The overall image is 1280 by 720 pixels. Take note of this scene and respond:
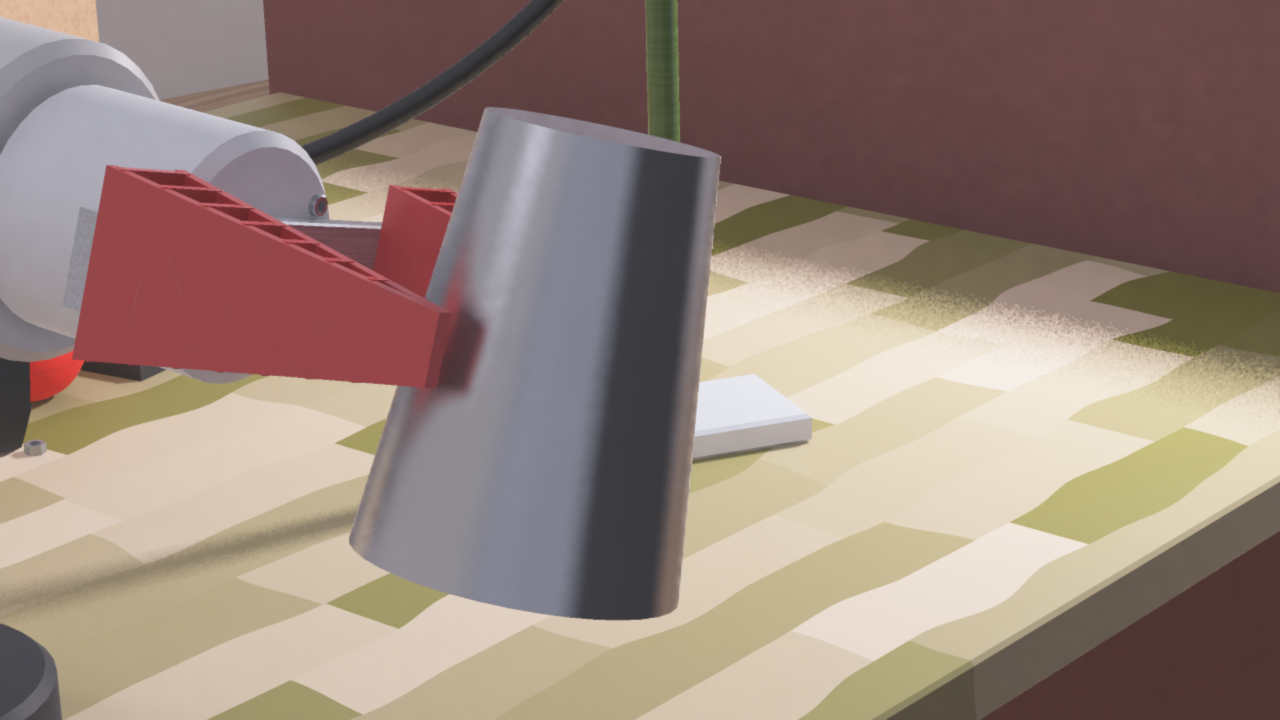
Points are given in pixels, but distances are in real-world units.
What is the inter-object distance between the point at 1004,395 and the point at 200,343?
3.095 ft

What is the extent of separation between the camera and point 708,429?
135.1 cm

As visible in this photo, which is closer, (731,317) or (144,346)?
(144,346)

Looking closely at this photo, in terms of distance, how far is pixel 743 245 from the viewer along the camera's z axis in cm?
169.6

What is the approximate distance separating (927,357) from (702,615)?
35.3 cm

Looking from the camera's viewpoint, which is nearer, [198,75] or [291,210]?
[291,210]

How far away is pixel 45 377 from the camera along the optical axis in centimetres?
143.4

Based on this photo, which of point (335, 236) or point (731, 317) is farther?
point (731, 317)

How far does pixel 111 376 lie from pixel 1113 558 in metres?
0.569

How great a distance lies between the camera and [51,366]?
56.39 inches

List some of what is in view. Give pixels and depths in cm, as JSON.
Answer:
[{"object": "nut", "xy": [35, 447], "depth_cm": 137.9}]

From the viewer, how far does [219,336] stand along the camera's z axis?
0.526m

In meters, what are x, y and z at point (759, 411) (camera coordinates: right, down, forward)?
(0.059, 0.026, 1.373)

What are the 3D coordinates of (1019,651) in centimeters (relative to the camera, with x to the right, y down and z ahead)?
(15.9, 12.2, 115.7)

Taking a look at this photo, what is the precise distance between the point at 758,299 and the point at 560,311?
1.082m

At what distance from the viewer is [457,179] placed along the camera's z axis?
6.092ft

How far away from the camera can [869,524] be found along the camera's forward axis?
1.271 metres

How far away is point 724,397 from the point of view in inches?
54.87
